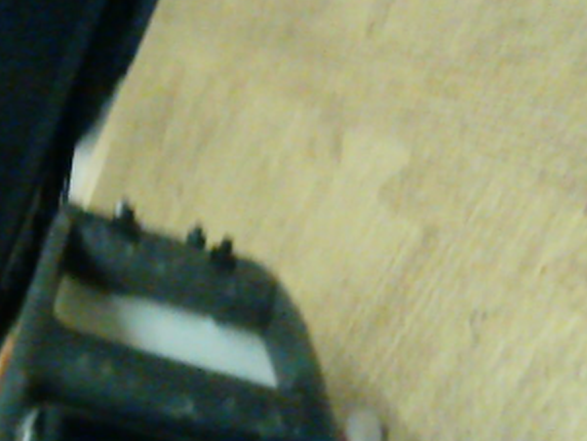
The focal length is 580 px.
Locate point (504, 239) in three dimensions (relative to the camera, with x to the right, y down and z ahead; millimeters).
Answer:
(56, 5, 175)

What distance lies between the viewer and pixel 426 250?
19.1 cm

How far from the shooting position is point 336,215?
8.98 inches

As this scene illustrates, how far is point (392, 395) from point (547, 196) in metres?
0.07

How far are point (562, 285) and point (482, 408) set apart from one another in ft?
0.12

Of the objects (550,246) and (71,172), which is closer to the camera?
(550,246)

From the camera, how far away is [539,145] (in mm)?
178

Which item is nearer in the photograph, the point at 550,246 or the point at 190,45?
the point at 550,246

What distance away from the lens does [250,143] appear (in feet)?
0.98

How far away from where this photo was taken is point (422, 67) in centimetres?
22.4

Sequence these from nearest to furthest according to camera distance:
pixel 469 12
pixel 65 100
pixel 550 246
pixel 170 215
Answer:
pixel 550 246
pixel 469 12
pixel 170 215
pixel 65 100

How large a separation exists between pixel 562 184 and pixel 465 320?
0.04 metres

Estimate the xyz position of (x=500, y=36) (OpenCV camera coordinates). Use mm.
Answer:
(66, -61, 202)

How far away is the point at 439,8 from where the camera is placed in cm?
22.8

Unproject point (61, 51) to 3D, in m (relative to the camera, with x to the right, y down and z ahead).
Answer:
(-0.240, -0.178, 0.520)

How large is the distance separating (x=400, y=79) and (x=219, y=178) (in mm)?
119

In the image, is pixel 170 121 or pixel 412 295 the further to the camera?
pixel 170 121

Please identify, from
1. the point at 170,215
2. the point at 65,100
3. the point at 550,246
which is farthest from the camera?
the point at 65,100

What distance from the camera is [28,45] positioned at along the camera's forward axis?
19.61 inches

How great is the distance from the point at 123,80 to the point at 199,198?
281 millimetres

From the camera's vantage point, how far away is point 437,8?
0.751 feet

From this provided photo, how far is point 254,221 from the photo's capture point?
0.879ft

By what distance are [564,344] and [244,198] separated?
0.16 m
